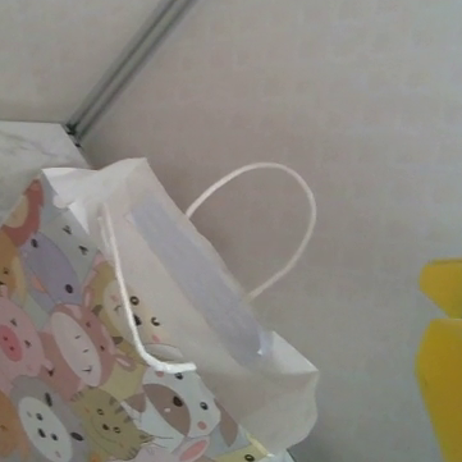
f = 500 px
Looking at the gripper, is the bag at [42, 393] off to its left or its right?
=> left
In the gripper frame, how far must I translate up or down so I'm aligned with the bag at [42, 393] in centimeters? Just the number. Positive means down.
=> +20.9
